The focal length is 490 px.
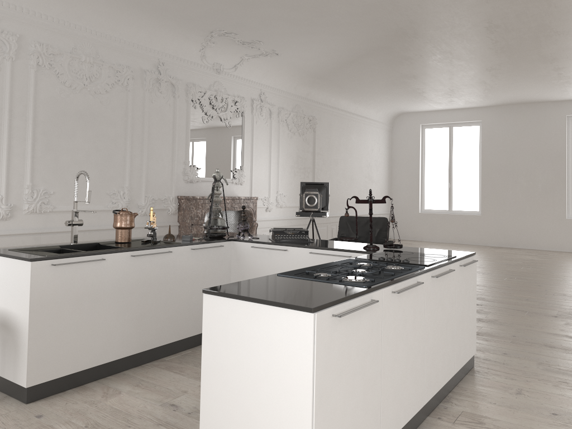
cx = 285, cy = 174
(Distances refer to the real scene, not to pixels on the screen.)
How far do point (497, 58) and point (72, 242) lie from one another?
786cm

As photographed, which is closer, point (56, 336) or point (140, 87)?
point (56, 336)

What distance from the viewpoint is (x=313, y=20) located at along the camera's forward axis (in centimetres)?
712

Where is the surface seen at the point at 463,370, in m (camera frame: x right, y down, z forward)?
(1.29, 1.42, 3.60)

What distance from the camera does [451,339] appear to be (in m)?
3.33

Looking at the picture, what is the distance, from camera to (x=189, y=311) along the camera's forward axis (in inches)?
163

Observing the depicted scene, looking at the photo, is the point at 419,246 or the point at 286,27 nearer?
the point at 286,27

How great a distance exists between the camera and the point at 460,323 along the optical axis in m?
3.49

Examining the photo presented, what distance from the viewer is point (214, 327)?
216cm

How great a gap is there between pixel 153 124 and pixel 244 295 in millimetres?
5905

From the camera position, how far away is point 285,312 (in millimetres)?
1951

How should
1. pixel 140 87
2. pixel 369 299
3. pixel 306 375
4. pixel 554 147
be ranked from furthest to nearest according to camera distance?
pixel 554 147
pixel 140 87
pixel 369 299
pixel 306 375

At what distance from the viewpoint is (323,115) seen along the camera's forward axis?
38.6ft

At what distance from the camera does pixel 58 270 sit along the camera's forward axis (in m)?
3.18

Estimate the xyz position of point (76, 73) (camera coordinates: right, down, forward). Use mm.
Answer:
(-2755, -1334, 6486)

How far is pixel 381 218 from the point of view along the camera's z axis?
26.4ft

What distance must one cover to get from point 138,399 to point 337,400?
65.6 inches

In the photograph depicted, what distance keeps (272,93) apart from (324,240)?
5.91 meters

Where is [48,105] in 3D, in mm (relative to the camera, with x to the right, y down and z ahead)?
(-2966, -872, 6176)

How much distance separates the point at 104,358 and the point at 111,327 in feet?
0.70

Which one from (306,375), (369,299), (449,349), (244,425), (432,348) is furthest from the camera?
(449,349)

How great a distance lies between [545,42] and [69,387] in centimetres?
808

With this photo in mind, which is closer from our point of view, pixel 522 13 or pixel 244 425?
pixel 244 425
